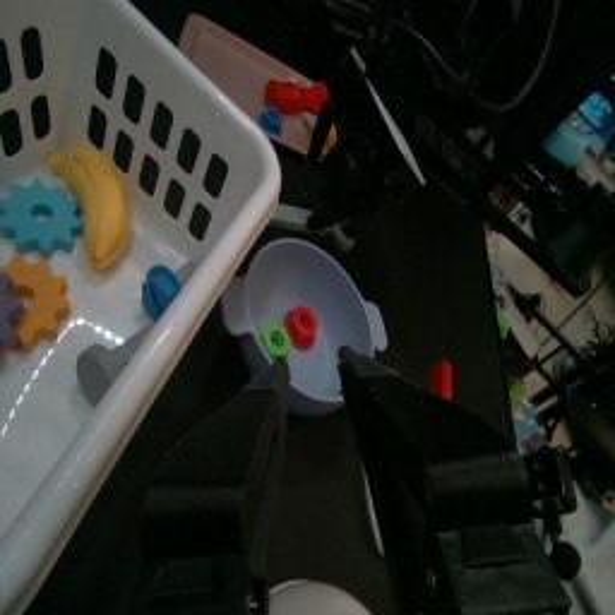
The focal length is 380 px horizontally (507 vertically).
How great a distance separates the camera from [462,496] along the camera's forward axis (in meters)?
0.071

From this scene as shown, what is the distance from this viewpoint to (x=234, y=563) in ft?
0.226

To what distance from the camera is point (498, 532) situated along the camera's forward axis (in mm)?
71

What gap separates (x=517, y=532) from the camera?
2.79 inches

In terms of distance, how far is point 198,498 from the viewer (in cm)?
7.1

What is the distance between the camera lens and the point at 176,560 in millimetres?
69
